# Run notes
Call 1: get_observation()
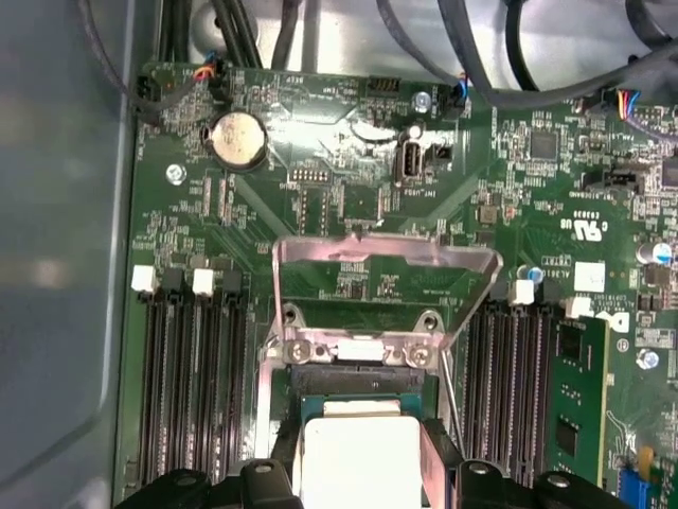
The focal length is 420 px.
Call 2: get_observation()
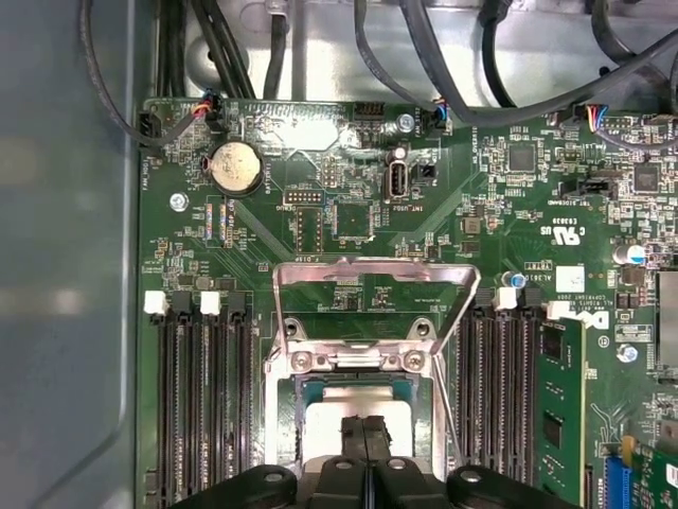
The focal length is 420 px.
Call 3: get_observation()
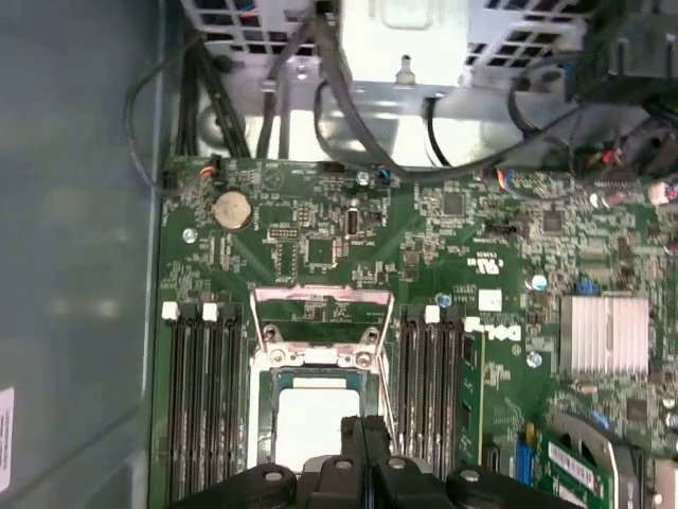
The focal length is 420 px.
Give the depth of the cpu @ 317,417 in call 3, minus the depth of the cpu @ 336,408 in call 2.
0.054 m
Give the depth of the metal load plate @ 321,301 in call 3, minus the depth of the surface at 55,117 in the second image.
0.110 m
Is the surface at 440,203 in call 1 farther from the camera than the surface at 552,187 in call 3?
no
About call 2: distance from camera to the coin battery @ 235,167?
approximately 0.169 m
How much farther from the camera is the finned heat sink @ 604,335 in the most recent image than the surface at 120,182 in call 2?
0.066 m
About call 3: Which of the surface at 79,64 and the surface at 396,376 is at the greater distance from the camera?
the surface at 396,376
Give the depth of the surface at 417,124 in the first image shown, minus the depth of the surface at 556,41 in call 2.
-0.031 m
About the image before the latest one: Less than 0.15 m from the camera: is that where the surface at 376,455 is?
yes
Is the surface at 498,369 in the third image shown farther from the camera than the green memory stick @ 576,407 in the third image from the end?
yes
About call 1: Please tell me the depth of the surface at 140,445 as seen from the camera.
approximately 0.157 m
